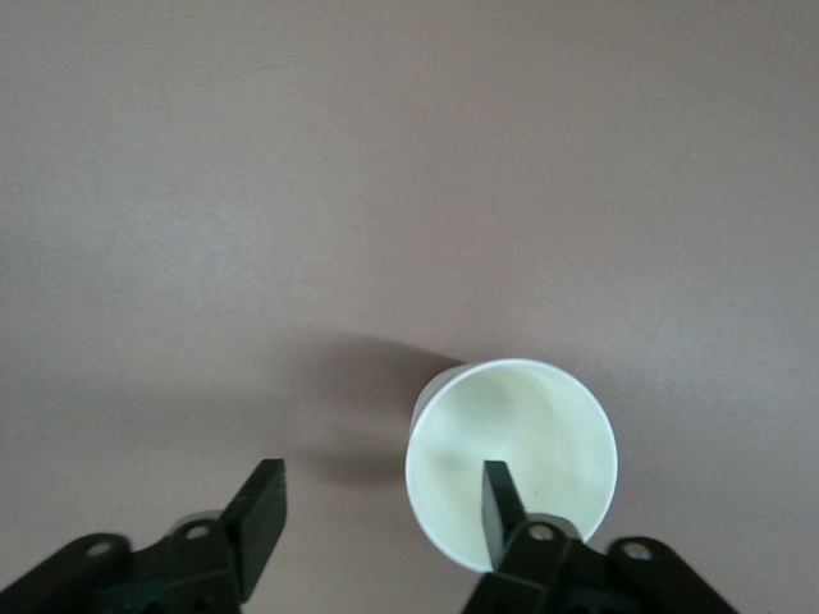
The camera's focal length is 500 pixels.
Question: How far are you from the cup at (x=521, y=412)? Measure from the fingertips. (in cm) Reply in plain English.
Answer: About 8.8 centimeters.

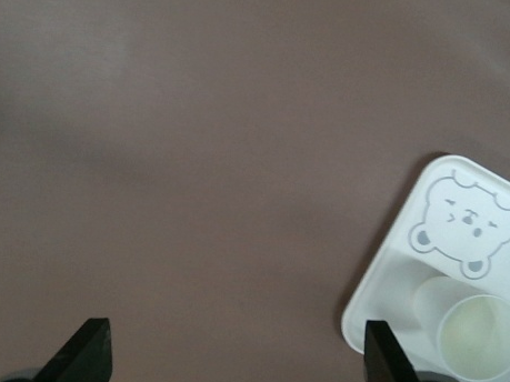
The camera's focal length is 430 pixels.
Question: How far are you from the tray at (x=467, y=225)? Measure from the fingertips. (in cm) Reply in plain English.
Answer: About 34.4 centimeters.

